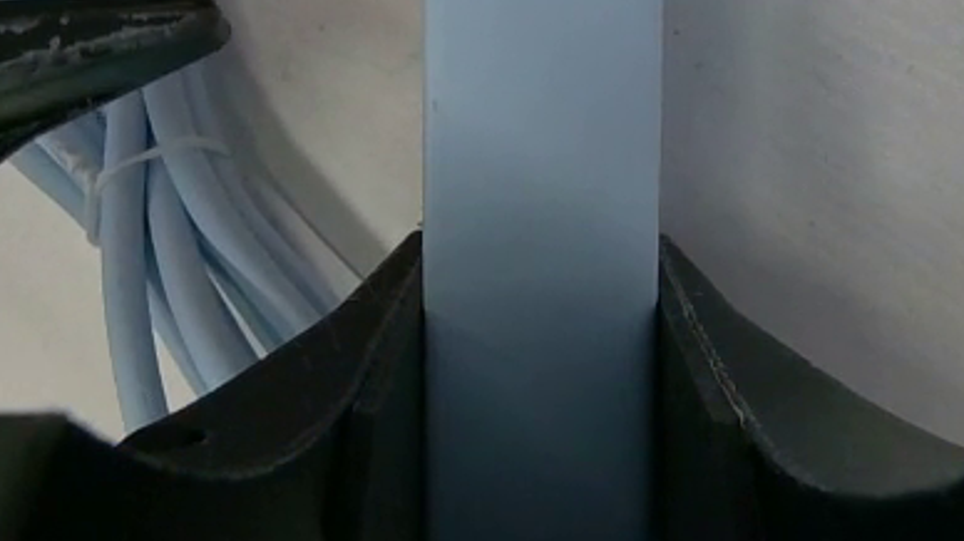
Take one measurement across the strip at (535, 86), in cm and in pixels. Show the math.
Real size ~ 2.6 cm
Opposite edges: (426, 85), (660, 89)
Size in pixels = sqrt((660 - 426)**2 + (89 - 85)**2) = 234 px
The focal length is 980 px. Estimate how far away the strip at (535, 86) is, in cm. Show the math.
Depth = focal length * real size / size in pixels = 980 * 2.6 / 234 = 10.9 cm
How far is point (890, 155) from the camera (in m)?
0.133
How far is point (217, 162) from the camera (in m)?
0.198
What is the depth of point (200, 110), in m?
0.200
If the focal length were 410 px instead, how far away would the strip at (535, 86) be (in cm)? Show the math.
Depth = focal length * real size / size in pixels = 410 * 2.6 / 234 = 4.6 cm
